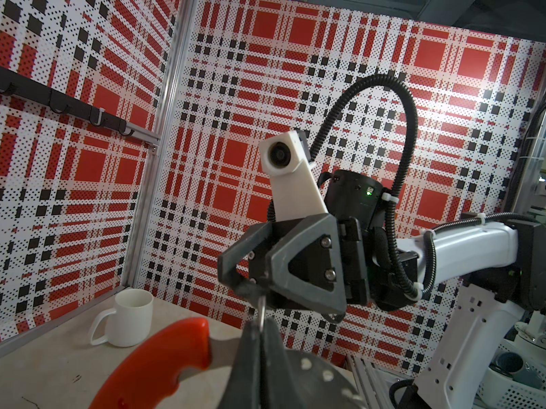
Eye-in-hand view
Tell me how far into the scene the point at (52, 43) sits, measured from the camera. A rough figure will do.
38 cm.

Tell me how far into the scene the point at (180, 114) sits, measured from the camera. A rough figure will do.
73 cm.

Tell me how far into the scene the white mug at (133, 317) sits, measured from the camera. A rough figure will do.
49 cm.

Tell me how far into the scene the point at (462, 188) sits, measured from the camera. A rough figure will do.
67 cm.

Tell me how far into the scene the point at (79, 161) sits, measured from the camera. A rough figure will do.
50 cm.

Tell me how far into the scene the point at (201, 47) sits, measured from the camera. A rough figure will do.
72 cm.

